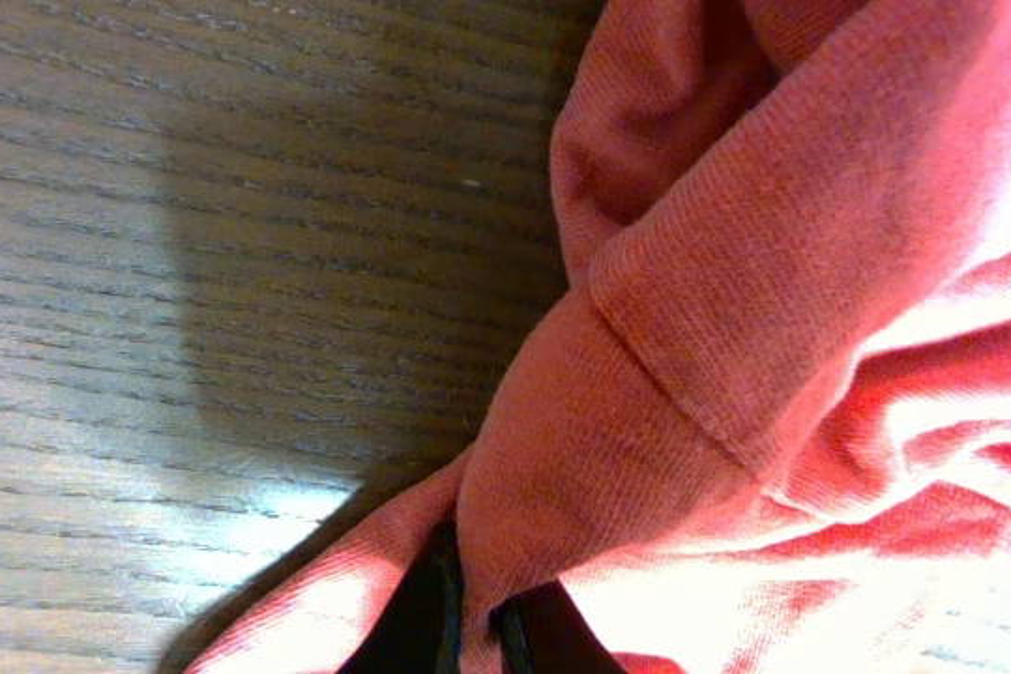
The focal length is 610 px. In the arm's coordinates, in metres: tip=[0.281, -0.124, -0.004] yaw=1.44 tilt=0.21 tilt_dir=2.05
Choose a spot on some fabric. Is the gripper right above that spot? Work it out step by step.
Fabric: pixel (768, 455)
Spot straight below the gripper: (465, 520)
Offset right in the image ≈ 0.039 m
Offset up in the image ≈ 0.021 m
Image right, in the arm's axes = (cos(yaw), sin(yaw)) = (cos(1.44), sin(1.44)) = (0.130, 0.991)
Image up, in the arm's axes = (-sin(yaw), cos(yaw)) = (-0.991, 0.130)
Move = offset right × image right + offset up × image up = 0.039 × (0.130, 0.991) + 0.021 × (-0.991, 0.130) = (-0.016, 0.041) m
Target = tip + move = (0.281, -0.124) + (-0.016, 0.041) = (0.265, -0.083) m
Distance to move = √((-0.016)² + 0.041²) = 0.044 m
Lined up (within 0.02 m)? 0.044 ≥ 0.02, so no
